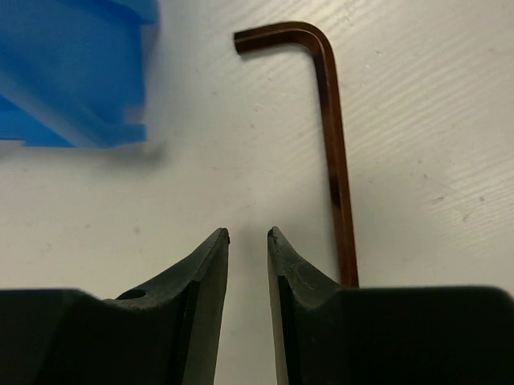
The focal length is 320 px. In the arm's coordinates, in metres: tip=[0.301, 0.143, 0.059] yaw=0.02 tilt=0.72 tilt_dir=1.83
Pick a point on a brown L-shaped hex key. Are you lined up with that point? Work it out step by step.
Brown L-shaped hex key: pixel (290, 32)
Where the gripper would land, going straight down: (261, 218)
Error right in the picture ≈ 0.017 m
Error up in the picture ≈ 0.095 m
Picture right, in the arm's axes = (cos(yaw), sin(yaw)) = (cos(0.02), sin(0.02)) = (1.000, 0.020)
Picture up, in the arm's axes = (-sin(yaw), cos(yaw)) = (-0.020, 1.000)
Move = error right × picture right + error up × picture up = 0.017 × (1.000, 0.020) + 0.095 × (-0.020, 1.000) = (0.015, 0.095) m
New position = tip + move = (0.301, 0.143) + (0.015, 0.095) = (0.316, 0.238) m
Length of the move = √(0.015² + 0.095²) = 0.096 m
Lined up (within 0.02 m)? 0.096 ≥ 0.02, so no
